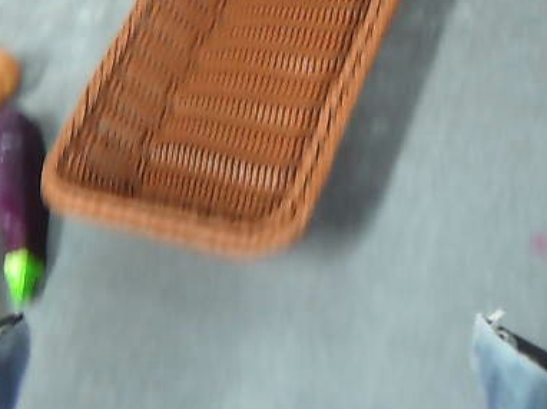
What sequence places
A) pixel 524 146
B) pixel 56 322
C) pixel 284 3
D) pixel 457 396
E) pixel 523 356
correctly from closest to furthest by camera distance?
pixel 523 356
pixel 457 396
pixel 524 146
pixel 56 322
pixel 284 3

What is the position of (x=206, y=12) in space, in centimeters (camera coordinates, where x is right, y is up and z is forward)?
(-5.2, 15.0, 50.3)

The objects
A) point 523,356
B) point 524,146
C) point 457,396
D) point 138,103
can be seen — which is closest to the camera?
point 523,356

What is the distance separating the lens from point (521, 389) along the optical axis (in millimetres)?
113

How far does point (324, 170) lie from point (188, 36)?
0.663 ft

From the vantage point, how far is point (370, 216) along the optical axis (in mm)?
391

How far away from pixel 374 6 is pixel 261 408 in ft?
0.796

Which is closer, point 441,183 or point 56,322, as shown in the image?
point 441,183

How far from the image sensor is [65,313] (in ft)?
1.419

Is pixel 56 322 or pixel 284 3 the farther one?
pixel 284 3

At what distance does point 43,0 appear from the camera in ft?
2.014

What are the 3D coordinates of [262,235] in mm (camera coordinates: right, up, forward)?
(-6, -16, 335)

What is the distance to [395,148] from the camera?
0.408 m

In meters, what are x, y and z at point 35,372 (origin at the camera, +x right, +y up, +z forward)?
(-0.155, -0.109, 0.419)

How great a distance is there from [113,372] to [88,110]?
0.563 feet

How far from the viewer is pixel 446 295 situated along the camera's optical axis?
13.90 inches

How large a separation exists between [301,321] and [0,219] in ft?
0.775

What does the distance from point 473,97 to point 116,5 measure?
1.081 ft

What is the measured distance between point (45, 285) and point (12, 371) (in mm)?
358

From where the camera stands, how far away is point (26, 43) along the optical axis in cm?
59.0

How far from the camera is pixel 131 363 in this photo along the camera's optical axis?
39.8cm

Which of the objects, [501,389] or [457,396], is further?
[457,396]

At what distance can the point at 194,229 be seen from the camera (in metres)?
0.352
